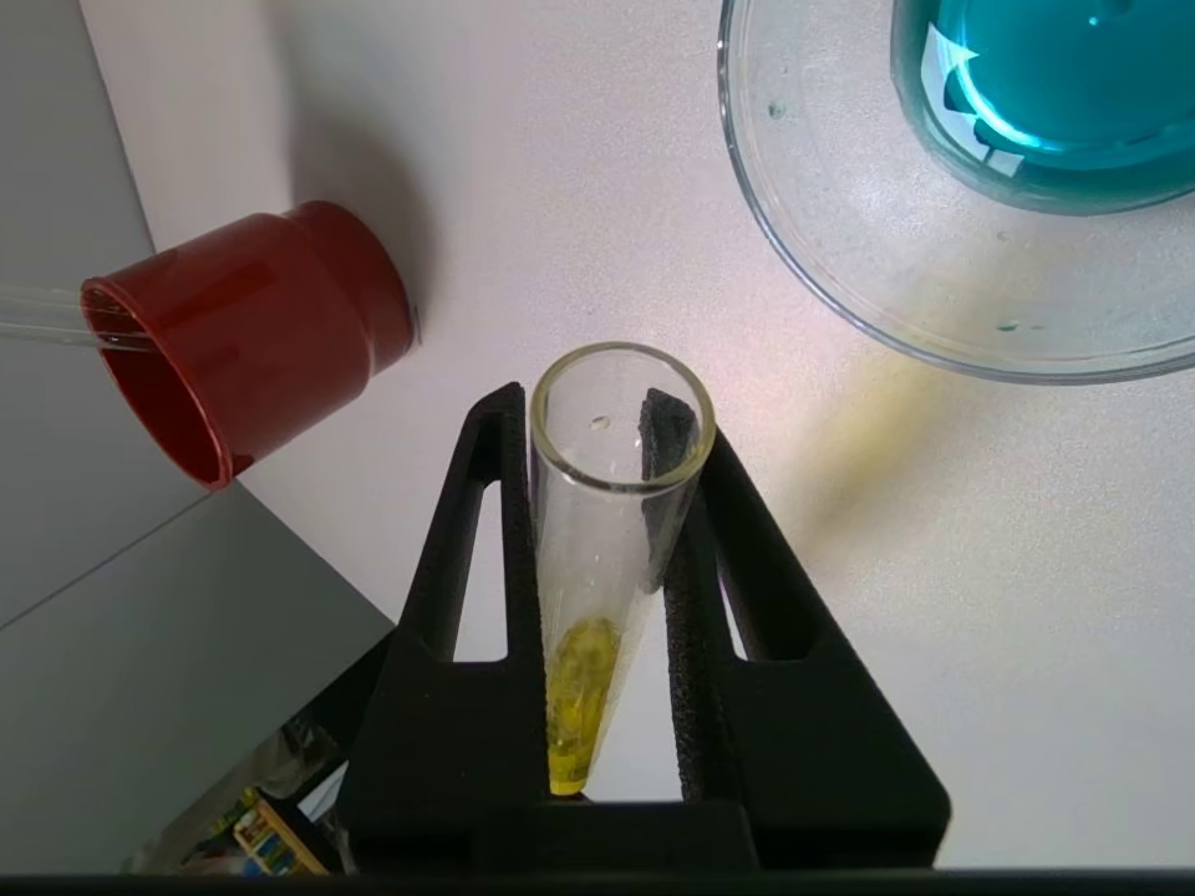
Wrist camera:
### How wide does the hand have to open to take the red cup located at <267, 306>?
7.4 centimetres.

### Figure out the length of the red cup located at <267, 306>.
11.5 centimetres.

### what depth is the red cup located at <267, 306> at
26.5 centimetres.

